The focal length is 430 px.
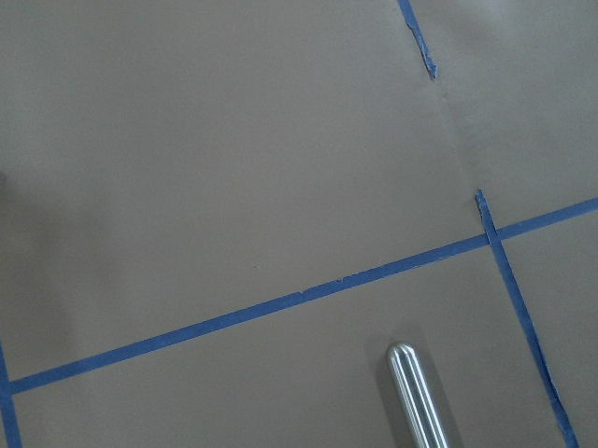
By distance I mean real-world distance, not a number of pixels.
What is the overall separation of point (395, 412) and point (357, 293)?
0.09 m

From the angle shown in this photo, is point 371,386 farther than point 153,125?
No

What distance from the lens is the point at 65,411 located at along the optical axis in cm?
32.3

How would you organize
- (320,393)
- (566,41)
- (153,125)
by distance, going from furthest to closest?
(566,41) > (153,125) > (320,393)

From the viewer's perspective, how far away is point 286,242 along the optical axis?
353 mm

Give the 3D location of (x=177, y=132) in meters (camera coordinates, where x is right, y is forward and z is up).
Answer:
(-0.102, 0.364, 0.079)

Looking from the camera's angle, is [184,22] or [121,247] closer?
[121,247]

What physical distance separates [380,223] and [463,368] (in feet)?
0.43

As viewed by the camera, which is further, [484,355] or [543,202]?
[543,202]

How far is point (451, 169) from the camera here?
37.0cm

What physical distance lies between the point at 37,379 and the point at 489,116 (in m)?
0.42

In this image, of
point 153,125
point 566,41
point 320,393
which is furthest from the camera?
point 566,41

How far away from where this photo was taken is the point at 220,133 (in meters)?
0.36

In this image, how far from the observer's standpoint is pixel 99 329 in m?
0.33

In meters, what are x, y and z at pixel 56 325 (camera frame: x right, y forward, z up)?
(-0.187, 0.333, -0.076)

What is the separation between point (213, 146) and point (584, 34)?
13.96 inches

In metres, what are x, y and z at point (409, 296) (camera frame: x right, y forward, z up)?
(0.089, 0.350, -0.056)

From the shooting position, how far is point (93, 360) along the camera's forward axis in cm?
33.0

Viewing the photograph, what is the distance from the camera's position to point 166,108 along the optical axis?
0.37 meters

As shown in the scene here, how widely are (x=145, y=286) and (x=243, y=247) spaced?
82 millimetres

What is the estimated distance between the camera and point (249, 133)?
36.6 centimetres

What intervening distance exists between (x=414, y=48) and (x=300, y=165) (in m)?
0.15

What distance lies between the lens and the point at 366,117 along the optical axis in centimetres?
37.4
